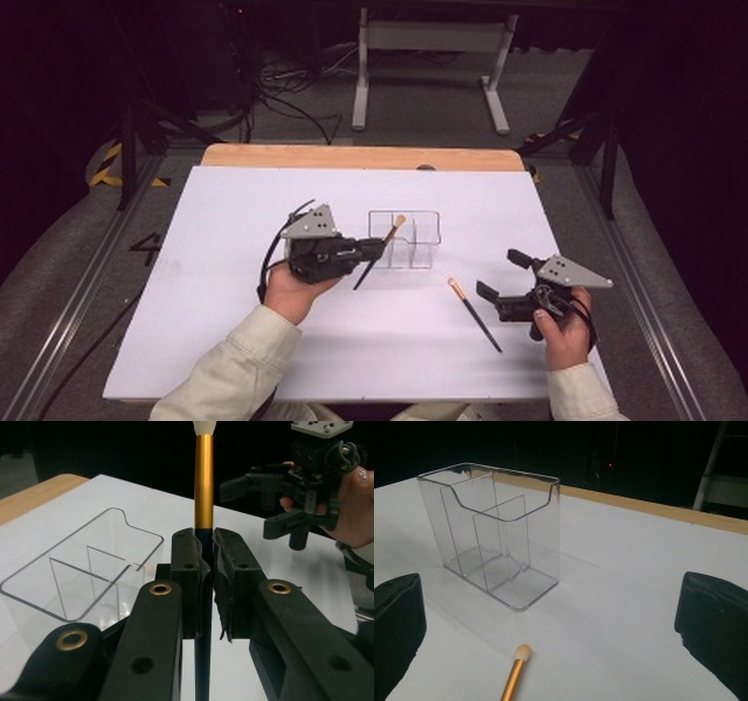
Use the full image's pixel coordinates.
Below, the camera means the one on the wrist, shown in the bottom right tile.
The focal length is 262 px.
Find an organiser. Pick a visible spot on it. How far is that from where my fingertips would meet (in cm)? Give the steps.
Where the fingertips would meet: at (546, 580), depth ≈ 11.2 cm
Organiser: at (494, 534), depth ≈ 19.4 cm
Ahead = object depth − fingertip depth = 19.4 − 11.2 = 8.2 cm
Right of the fingertips ≈ -3.2 cm
Down from the fingertips ≈ -2.9 cm
Straight-line distance = √(ahead² + right² + down²) = √(8.2² + (-3.2)² + (-2.9)²) = 9.3 cm
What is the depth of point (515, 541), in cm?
19.1
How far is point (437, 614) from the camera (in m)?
0.233
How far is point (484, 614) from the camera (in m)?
0.230
